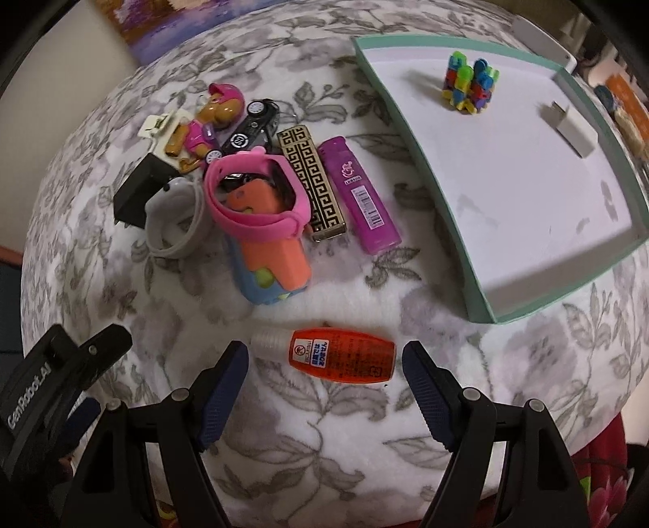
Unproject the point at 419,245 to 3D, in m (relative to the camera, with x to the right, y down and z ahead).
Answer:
(0.055, -0.020, 0.135)

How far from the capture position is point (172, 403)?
66mm

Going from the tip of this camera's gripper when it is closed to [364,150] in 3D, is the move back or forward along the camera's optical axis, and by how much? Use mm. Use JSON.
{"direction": "forward", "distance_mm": 19}

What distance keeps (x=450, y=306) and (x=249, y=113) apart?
170 millimetres

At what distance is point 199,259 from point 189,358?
0.225ft

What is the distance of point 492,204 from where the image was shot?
5.03 inches

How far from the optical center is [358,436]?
12.4 cm

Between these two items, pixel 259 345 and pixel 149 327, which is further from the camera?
pixel 149 327

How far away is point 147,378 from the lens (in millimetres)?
151

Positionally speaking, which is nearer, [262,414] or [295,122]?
[262,414]

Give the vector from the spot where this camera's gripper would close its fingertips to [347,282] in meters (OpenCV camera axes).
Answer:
(0.012, -0.034, 0.009)

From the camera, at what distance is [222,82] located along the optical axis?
0.182 metres

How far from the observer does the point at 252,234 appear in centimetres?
10.8

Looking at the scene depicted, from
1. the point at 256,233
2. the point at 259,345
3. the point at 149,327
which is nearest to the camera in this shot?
the point at 256,233

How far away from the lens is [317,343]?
11.8 cm

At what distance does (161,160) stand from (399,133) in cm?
17.4

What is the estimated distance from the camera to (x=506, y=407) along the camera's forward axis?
0.205 ft

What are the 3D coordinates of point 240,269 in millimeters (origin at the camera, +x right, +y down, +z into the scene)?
(-46, -5, 131)

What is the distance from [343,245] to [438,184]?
0.063 meters

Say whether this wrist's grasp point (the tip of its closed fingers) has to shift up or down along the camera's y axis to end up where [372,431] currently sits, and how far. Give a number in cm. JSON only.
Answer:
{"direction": "down", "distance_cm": 5.1}

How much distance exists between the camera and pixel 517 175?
0.126m

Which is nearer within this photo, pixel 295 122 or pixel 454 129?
pixel 454 129

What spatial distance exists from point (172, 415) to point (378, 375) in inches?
3.55

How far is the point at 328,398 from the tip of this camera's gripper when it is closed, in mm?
31

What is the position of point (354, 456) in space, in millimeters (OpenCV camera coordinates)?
(19, 107, 122)

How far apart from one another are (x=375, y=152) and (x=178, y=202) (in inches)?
5.54

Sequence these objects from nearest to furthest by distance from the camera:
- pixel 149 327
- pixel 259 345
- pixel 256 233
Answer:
pixel 256 233 → pixel 259 345 → pixel 149 327
